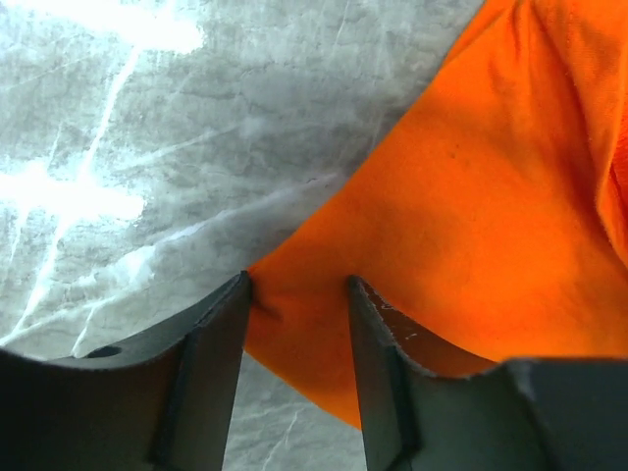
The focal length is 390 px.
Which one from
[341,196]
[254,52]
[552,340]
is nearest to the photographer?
[254,52]

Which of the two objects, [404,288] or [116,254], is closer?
[116,254]

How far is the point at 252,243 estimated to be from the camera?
14.9cm

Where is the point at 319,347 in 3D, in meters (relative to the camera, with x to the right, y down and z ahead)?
(0.003, 0.047, 0.164)

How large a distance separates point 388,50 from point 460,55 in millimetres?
28

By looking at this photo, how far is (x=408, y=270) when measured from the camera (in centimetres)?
16.2

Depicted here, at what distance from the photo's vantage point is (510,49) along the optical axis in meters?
0.144

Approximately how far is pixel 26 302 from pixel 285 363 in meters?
0.101

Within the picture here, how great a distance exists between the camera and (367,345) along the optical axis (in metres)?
0.097

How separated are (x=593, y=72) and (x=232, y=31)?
0.132 metres

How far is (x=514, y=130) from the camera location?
15.4 cm

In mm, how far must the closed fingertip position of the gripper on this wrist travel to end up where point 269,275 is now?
12

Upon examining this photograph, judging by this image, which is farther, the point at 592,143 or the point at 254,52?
the point at 592,143

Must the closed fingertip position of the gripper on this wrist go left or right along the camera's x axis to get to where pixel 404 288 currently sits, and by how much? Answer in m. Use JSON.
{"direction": "right", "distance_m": 0.045}

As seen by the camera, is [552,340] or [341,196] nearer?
[341,196]

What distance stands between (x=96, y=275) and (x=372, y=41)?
0.129 metres

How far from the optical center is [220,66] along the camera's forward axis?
0.409 feet

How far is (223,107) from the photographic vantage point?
0.129 metres

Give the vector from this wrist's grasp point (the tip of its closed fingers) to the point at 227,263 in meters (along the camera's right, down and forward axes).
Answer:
(-0.027, -0.008, 0.001)

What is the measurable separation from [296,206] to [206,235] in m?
0.036

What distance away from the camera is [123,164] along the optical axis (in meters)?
0.128

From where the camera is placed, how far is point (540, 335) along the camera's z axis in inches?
7.10

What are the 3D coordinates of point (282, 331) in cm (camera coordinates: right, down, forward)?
(-1.3, 3.9, 15.9)

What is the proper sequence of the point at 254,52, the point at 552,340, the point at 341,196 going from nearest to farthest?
the point at 254,52 → the point at 341,196 → the point at 552,340

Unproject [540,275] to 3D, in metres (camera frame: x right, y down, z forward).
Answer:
(0.104, 0.017, 0.174)

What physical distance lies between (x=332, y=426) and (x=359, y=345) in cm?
10.3

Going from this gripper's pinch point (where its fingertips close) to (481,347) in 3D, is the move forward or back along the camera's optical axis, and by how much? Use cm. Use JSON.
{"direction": "forward", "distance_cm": 2.7}
